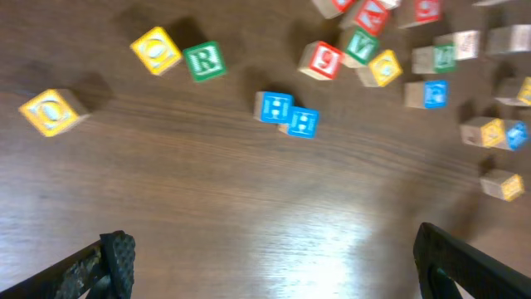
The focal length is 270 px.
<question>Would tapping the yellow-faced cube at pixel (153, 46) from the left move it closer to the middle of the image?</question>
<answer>yes</answer>
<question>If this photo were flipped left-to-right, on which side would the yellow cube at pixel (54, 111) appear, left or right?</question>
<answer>right</answer>
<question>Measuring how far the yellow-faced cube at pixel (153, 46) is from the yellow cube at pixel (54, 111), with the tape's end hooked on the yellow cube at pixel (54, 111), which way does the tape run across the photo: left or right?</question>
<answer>right</answer>
